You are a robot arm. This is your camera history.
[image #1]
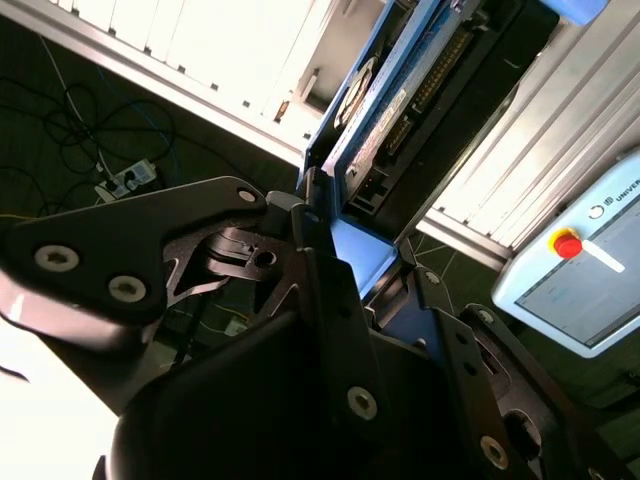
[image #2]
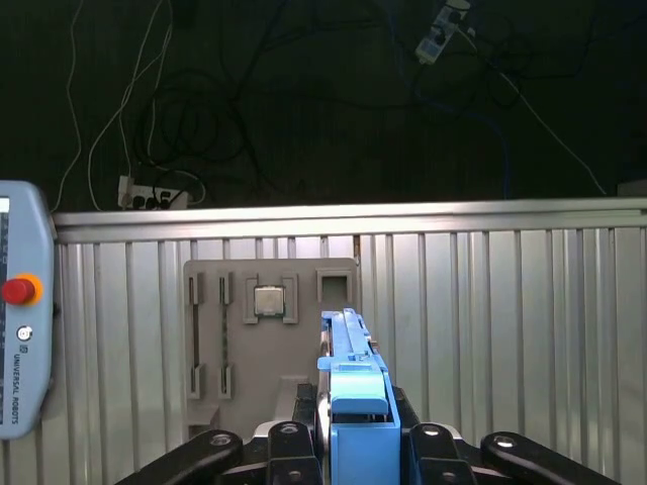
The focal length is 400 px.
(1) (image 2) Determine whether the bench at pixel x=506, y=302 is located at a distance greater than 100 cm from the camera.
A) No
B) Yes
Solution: A) No
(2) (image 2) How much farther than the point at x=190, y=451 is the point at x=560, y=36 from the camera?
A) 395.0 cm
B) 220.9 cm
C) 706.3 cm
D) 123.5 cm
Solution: D) 123.5 cm
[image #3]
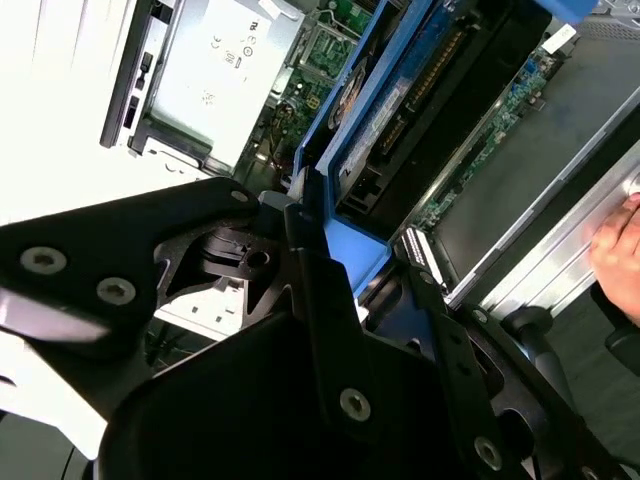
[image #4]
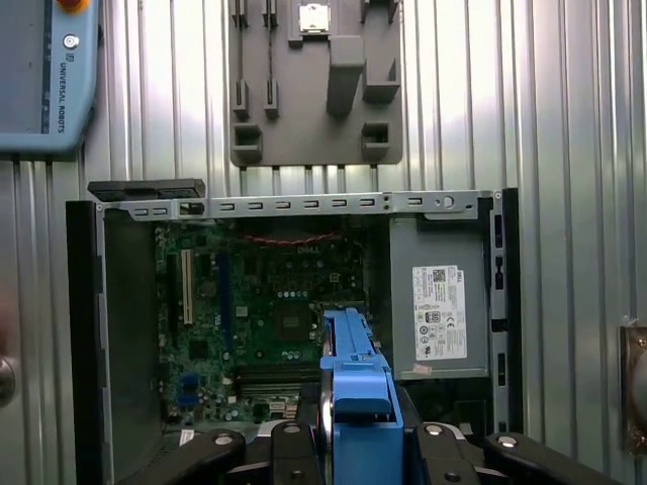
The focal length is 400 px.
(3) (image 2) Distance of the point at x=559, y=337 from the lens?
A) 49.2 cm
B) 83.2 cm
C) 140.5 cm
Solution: A) 49.2 cm
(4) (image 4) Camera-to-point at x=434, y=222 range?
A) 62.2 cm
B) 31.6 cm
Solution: B) 31.6 cm
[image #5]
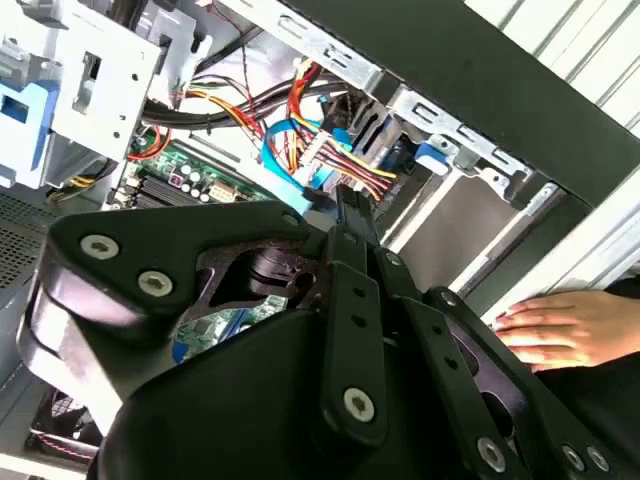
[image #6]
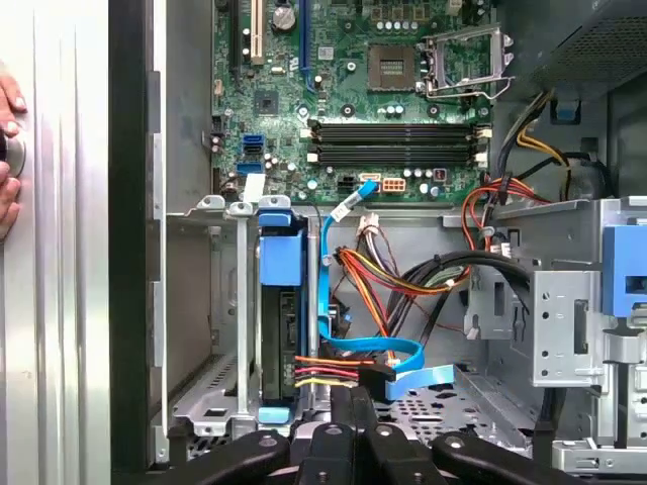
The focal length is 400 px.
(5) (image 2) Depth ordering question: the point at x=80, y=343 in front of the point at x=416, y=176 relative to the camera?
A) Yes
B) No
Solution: A) Yes
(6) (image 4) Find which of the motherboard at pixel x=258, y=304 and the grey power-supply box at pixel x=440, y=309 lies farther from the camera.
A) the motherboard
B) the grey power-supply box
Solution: A) the motherboard
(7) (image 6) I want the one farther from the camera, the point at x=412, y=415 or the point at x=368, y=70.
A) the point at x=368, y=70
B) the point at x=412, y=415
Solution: A) the point at x=368, y=70
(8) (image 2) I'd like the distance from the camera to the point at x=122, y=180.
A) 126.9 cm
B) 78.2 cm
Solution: A) 126.9 cm
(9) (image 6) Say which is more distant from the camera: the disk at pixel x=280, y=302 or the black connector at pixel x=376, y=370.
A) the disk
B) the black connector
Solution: A) the disk
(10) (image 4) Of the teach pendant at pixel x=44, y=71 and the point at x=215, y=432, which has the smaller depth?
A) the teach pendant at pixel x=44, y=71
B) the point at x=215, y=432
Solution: B) the point at x=215, y=432
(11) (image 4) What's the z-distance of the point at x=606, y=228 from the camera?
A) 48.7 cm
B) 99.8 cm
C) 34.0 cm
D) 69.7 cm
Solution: A) 48.7 cm
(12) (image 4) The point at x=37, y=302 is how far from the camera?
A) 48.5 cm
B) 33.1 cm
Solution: A) 48.5 cm
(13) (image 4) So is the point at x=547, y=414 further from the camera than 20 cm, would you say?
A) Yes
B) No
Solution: A) Yes
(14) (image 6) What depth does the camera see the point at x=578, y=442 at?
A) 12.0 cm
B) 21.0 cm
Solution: B) 21.0 cm
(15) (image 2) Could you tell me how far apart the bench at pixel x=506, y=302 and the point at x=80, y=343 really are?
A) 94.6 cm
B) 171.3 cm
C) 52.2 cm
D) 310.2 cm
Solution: C) 52.2 cm
